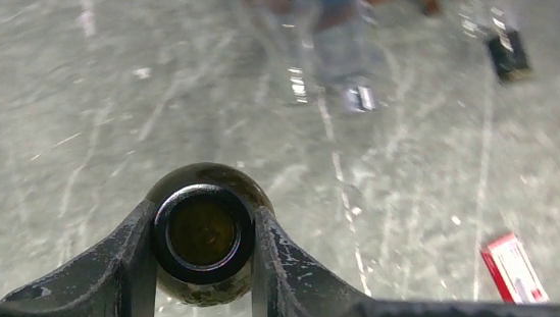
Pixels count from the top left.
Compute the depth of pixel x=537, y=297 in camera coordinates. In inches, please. The camera is 19.1 inches from pixel x=537, y=297.
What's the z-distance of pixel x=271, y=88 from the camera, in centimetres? It's 46.6 centimetres away.
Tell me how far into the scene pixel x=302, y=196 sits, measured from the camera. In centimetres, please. Roughly 45.5 centimetres from the viewpoint.
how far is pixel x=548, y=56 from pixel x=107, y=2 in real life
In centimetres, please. I get 51.3 centimetres.
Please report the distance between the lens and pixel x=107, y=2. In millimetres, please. Roughly 437 millimetres.
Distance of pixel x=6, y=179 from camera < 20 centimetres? No.
